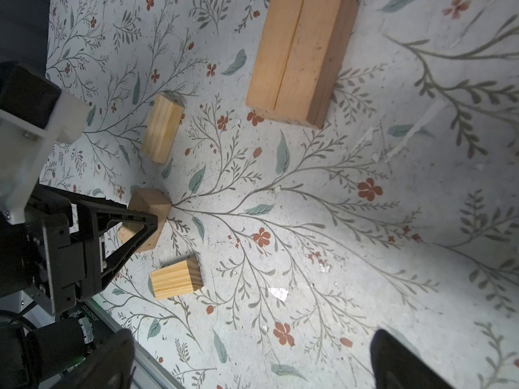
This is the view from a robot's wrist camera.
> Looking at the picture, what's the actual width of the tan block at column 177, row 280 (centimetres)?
Around 2.9 centimeters, I'd say.
